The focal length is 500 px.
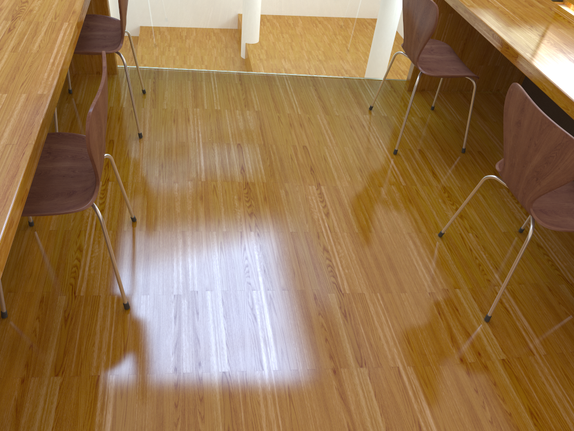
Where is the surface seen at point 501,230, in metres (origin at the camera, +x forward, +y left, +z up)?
(2.06, -0.89, -0.06)

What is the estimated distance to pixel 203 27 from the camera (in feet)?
8.73

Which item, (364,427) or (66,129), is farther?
(66,129)

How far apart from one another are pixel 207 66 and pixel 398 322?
73.2 inches

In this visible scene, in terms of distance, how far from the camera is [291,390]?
1.44m

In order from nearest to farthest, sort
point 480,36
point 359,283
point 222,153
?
point 359,283 → point 222,153 → point 480,36

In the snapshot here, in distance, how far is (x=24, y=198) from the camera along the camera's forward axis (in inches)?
43.5

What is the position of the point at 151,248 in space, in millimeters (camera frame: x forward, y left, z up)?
(1794, 488, -120)

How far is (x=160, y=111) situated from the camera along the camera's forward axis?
2.48 m

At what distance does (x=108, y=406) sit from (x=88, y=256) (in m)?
0.58

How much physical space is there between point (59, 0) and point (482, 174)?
1.94m

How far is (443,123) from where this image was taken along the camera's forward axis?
8.74 feet

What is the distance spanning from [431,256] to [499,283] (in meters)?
0.26

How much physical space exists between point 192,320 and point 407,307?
0.73 metres

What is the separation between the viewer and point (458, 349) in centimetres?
160

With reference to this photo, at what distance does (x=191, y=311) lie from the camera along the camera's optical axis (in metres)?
1.61

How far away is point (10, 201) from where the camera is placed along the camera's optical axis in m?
1.04

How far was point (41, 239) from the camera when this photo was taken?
177 cm

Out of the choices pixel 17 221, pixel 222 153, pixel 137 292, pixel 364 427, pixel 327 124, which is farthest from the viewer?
pixel 327 124

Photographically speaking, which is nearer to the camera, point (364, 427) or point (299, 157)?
point (364, 427)

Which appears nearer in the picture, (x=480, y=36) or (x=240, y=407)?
(x=240, y=407)

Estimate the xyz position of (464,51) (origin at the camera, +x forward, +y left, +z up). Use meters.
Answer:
(2.79, -1.00, 0.92)

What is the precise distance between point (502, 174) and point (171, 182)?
4.18 feet
